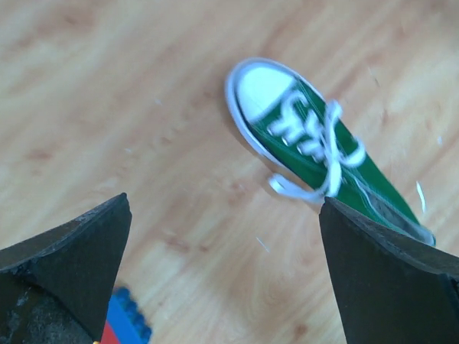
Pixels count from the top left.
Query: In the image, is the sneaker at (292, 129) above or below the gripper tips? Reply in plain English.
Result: The sneaker at (292, 129) appears above the gripper tips in the image.
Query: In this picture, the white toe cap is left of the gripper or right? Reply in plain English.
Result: Right!
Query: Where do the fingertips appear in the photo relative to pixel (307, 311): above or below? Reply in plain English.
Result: In the photo, the fingertips are above pixel (307, 311).
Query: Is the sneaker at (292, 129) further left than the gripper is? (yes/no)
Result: No.
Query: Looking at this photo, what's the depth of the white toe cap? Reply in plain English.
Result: Close to 0.344 meters.
